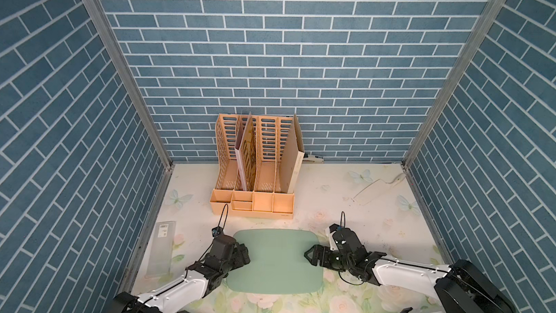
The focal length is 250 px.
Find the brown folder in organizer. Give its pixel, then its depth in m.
(246, 166), 0.956 m
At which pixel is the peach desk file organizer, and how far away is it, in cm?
(256, 168), 106.1 cm
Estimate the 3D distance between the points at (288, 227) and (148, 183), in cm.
64.4
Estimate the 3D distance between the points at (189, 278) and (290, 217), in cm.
50.4
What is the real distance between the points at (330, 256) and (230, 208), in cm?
43.1
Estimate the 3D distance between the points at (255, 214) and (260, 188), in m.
0.16
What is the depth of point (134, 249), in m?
0.99
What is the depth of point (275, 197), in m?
1.00
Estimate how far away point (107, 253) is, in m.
0.83
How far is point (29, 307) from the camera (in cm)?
56.9
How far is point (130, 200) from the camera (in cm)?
95.8
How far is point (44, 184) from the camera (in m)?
0.61
